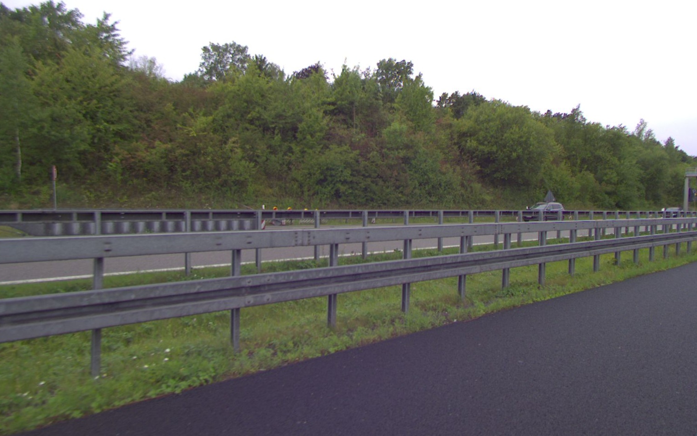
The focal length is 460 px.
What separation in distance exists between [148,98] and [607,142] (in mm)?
62594

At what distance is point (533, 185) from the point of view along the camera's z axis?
5154 cm

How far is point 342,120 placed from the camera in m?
43.2

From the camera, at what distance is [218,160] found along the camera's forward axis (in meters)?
33.2

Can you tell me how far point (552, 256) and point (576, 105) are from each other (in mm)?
70937

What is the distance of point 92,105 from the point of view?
31.2 m

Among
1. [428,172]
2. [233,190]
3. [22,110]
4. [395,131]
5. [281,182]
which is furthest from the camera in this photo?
[428,172]

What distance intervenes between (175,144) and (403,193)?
748 inches

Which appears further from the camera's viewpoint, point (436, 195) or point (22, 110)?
point (436, 195)

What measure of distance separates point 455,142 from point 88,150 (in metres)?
39.2

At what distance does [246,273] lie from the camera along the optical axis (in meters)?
8.22

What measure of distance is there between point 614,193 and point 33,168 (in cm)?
6785

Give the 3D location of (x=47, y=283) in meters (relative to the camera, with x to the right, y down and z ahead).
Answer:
(-4.55, 0.94, 6.96)

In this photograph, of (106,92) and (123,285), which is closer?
(123,285)

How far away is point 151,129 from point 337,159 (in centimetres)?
1414

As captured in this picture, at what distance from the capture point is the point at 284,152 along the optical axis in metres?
37.0

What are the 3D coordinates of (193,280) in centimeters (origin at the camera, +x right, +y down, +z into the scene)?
(-256, 98, 758)

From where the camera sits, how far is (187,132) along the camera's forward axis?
1369 inches

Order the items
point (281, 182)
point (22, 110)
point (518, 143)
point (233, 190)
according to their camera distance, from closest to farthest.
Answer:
point (22, 110) → point (233, 190) → point (281, 182) → point (518, 143)

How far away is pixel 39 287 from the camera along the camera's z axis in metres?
6.52

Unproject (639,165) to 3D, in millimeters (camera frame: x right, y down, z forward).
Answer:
(43038, -7481, 67131)

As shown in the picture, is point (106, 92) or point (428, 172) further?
point (428, 172)

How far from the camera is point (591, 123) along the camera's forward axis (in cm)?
6949
